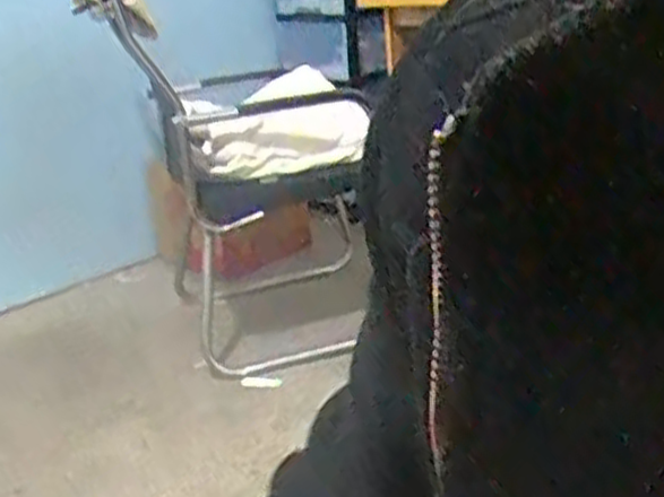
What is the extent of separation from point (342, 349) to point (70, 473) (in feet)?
2.17

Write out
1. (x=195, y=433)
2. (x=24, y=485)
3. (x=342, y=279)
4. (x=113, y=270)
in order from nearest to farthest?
(x=24, y=485) < (x=195, y=433) < (x=342, y=279) < (x=113, y=270)

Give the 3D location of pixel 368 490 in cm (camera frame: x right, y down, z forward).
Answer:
(1.9, 12.7, 45.6)

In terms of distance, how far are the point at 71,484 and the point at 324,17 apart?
3.366 feet

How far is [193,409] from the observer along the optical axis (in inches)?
67.94

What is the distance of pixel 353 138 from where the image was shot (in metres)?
1.79

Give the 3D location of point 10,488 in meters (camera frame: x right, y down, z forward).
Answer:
(-0.562, 0.421, 1.512)

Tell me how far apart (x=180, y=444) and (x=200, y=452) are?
0.04 metres

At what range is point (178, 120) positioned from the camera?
4.882 ft

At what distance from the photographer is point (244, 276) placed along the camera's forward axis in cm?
223.3

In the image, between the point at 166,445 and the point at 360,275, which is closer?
the point at 166,445

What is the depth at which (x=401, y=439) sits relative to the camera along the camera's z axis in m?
0.46

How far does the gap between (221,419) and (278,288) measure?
1.897 ft

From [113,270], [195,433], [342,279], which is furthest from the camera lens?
[113,270]

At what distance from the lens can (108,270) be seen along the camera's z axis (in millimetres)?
2506

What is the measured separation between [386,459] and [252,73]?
4.413ft

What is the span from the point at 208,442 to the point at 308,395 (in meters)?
0.27

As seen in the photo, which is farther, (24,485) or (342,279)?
(342,279)

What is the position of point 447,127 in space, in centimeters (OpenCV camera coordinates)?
(2.2, -2.3, 16.8)

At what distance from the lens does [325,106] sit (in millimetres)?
1665

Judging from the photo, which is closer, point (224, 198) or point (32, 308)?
point (224, 198)

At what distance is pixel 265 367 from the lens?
1850 millimetres

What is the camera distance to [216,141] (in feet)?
5.22
